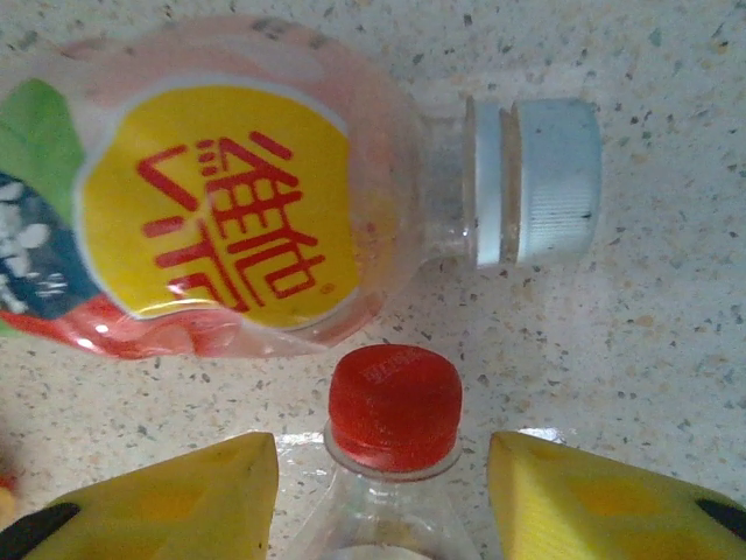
Question: Is the red cap at x=394, y=396 more than 0.07 m in width?
a) No b) Yes
Answer: a)

